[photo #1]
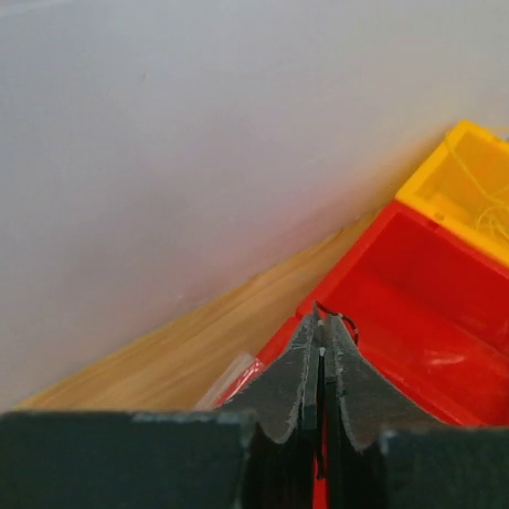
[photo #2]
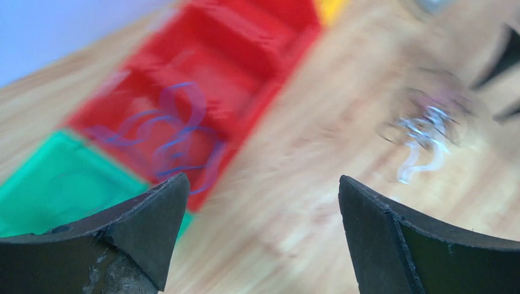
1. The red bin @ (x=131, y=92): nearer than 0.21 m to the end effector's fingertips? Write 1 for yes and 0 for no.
0
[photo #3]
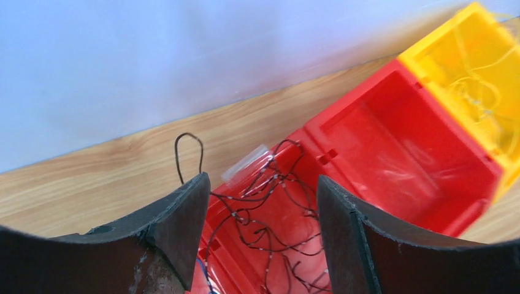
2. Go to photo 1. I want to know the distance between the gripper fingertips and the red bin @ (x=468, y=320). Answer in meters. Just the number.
0.250
